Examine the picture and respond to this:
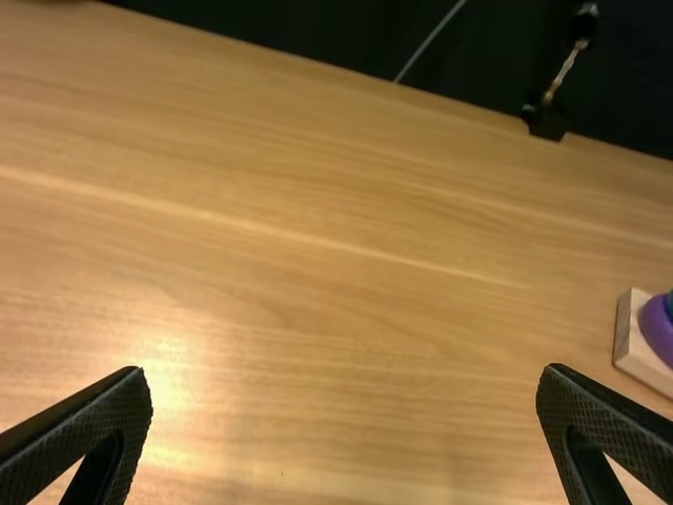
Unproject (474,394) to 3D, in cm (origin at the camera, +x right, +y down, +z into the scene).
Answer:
(8.0, 8.6, 24.5)

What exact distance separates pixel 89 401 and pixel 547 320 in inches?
12.16

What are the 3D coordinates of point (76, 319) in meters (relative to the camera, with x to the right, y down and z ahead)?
(-0.141, 0.037, 0.218)

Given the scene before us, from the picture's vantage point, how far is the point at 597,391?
7.0 cm

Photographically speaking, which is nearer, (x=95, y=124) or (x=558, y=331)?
(x=558, y=331)

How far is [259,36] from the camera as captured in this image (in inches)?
22.08

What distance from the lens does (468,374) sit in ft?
0.833

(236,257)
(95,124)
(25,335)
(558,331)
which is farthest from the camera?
(95,124)

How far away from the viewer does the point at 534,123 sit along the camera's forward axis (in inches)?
21.93

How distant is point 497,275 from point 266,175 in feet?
0.681

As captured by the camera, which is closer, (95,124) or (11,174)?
(11,174)

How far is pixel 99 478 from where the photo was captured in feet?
0.218

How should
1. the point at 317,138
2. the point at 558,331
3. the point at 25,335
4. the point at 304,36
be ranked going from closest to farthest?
the point at 25,335, the point at 558,331, the point at 317,138, the point at 304,36

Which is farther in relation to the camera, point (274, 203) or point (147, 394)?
point (274, 203)

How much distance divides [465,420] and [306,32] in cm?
52.3

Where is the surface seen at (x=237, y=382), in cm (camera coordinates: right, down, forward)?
(-5.4, 6.9, 21.5)

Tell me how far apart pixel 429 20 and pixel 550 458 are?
525mm

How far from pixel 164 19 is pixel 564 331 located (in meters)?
0.596

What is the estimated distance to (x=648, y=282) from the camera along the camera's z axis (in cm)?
37.3

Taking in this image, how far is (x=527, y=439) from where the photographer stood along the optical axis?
9.11 inches

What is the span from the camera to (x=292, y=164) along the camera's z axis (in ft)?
1.213

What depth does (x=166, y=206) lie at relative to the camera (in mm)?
294
